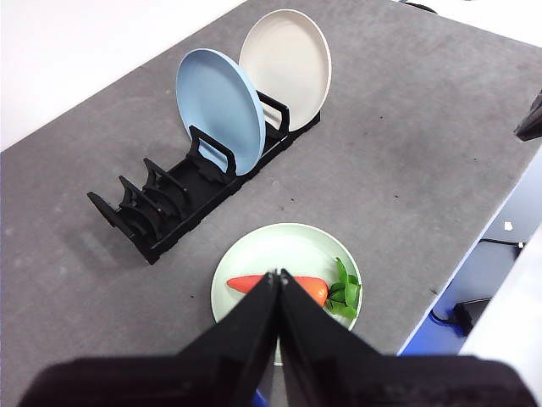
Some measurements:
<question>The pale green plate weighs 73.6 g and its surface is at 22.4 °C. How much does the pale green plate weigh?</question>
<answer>The pale green plate weighs 73.6 g.</answer>
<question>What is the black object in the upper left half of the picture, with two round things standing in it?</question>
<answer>It is a dish rack.</answer>
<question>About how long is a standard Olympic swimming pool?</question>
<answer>A standard Olympic swimming pool is 50 metres long.</answer>
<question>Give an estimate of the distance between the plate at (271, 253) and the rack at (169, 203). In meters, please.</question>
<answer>Just about 0.188 metres.</answer>
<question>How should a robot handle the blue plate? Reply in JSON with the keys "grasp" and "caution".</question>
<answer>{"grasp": "pinch it gently by the rim", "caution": "lift it straight out of its slot without knocking the plate behind it"}</answer>
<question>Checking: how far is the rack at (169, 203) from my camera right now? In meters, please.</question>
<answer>It's 0.618 metres away.</answer>
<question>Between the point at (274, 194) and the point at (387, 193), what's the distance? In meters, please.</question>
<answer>Straight line: 0.182 metres.</answer>
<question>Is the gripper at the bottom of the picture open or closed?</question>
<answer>The gripper looks closed, with its finger tips together.</answer>
